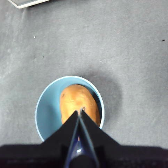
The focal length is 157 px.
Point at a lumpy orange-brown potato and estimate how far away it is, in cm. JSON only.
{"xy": [78, 102], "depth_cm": 24.3}
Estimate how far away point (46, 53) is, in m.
0.364
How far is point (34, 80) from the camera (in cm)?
35.8
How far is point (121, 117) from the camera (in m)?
0.271
